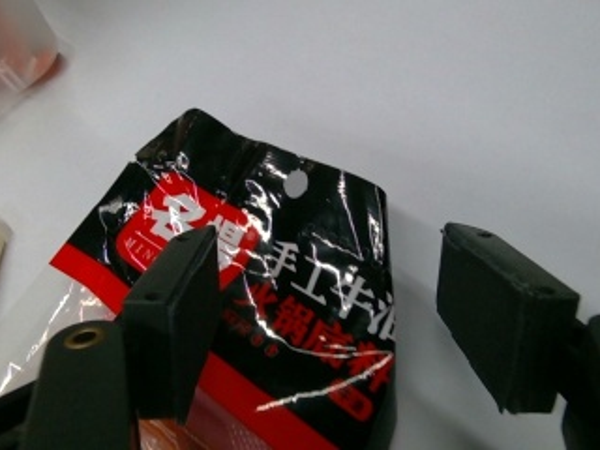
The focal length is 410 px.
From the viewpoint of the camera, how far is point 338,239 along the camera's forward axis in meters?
0.106

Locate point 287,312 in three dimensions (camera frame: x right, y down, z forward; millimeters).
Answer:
(-3, 22, 103)

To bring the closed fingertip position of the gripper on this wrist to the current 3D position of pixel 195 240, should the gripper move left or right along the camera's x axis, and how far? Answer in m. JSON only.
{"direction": "left", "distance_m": 0.030}

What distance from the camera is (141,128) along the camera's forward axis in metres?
0.177

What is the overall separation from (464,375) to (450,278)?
0.032 m

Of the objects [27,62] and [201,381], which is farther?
[27,62]

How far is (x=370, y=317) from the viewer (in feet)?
0.320

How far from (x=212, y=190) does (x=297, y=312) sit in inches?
1.93

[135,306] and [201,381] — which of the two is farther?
[201,381]

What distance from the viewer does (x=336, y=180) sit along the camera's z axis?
0.363ft

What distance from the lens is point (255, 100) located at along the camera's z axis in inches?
6.78

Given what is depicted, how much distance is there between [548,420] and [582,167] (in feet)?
0.258

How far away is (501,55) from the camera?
0.157 m

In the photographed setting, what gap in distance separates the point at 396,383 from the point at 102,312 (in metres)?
0.094

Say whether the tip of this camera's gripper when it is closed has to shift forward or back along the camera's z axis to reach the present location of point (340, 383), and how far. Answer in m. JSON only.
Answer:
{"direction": "back", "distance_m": 0.019}

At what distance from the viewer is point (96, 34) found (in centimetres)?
22.5

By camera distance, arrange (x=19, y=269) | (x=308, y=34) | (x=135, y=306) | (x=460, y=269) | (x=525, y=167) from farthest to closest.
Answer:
(x=308, y=34), (x=19, y=269), (x=525, y=167), (x=460, y=269), (x=135, y=306)

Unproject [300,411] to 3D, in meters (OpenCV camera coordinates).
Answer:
(0.000, 0.042, 0.091)

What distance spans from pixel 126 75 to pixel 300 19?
0.090m

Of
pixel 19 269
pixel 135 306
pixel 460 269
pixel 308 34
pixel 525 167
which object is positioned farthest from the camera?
pixel 308 34

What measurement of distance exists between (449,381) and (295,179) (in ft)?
0.221

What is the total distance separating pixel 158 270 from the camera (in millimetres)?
75

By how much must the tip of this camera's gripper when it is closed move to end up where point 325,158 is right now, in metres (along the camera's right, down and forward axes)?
(0.002, -0.031, 0.037)

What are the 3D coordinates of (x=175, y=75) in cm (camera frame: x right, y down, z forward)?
(-5.9, -7.1, 19.2)

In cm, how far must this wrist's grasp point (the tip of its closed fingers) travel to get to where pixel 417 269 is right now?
2.9

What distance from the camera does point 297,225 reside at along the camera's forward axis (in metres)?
0.112

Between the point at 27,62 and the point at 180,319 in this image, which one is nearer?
the point at 180,319
